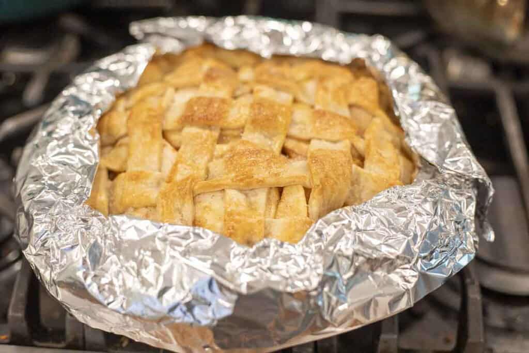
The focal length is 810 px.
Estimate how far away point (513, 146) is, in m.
0.525
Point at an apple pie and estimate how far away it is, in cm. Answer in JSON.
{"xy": [248, 142], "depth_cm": 44.5}
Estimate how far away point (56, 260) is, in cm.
40.4
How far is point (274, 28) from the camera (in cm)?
53.3
